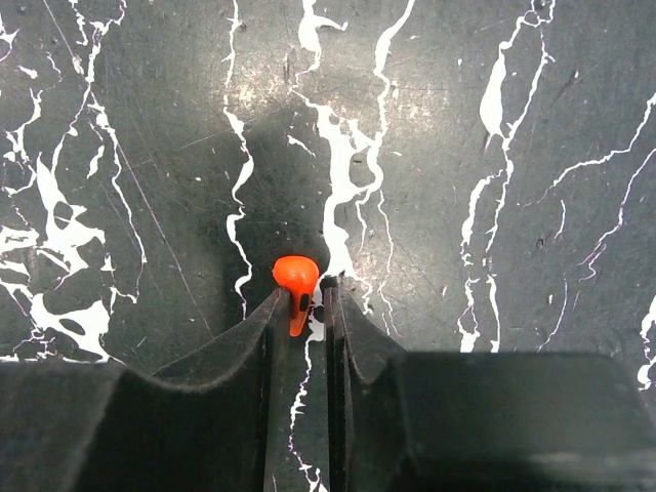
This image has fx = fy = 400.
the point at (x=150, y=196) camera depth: 14.1 cm.
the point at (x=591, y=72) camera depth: 14.7 cm.
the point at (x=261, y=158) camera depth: 14.2 cm.
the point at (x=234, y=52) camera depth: 13.2 cm.
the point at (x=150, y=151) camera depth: 13.7 cm.
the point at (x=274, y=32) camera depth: 13.2 cm.
